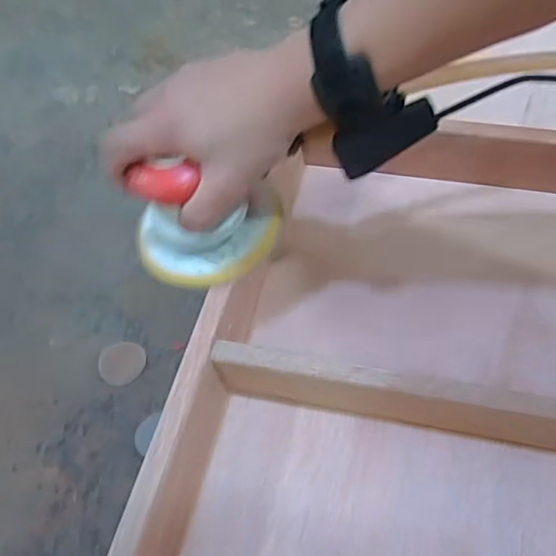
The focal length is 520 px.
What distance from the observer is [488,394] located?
333mm

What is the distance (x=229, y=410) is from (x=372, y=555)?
16.1 centimetres

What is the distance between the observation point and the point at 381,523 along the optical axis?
1.138ft

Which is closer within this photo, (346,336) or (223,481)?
(223,481)

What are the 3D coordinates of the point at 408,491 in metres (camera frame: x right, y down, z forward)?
(0.097, 0.158, 0.357)

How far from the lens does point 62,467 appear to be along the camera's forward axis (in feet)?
4.008

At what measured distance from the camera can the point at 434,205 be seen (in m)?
0.502

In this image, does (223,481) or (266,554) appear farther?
(223,481)

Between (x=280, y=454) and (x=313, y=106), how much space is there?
0.810 ft

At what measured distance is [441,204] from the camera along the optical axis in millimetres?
502

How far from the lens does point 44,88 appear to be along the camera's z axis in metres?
1.984

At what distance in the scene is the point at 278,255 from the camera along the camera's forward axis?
0.489 m

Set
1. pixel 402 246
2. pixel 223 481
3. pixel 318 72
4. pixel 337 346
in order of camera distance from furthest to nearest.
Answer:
1. pixel 402 246
2. pixel 337 346
3. pixel 223 481
4. pixel 318 72

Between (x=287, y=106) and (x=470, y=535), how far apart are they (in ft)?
1.008

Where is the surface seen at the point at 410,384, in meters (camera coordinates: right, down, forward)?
(0.093, 0.074, 0.346)

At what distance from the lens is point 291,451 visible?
39.7cm

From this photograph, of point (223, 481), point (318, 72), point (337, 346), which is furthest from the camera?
point (337, 346)

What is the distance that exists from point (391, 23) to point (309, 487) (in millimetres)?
302

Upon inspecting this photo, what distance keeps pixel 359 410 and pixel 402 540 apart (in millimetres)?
102

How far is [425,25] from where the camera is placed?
0.293 meters

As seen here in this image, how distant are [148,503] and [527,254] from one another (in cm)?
37.2

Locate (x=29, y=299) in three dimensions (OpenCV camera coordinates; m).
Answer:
(-0.654, 0.076, 1.524)

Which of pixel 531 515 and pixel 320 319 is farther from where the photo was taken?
pixel 320 319
